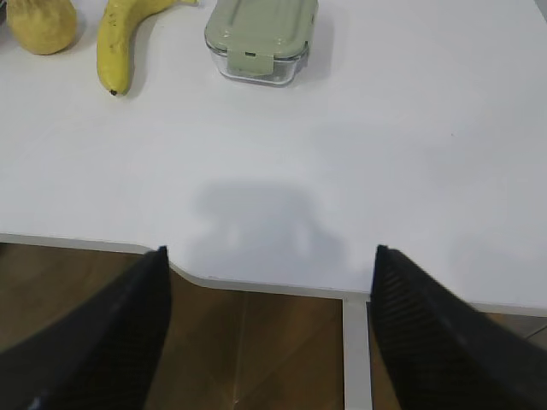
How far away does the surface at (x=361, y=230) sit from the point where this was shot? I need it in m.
approx. 0.354 meters
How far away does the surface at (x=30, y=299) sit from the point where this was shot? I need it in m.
approx. 1.167 meters
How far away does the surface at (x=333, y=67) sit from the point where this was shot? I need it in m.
approx. 0.478 meters
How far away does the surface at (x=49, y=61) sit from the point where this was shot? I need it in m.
approx. 0.460 meters
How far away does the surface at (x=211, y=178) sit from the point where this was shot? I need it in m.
approx. 0.378 meters
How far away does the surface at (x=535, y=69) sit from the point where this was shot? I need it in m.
approx. 0.492 meters
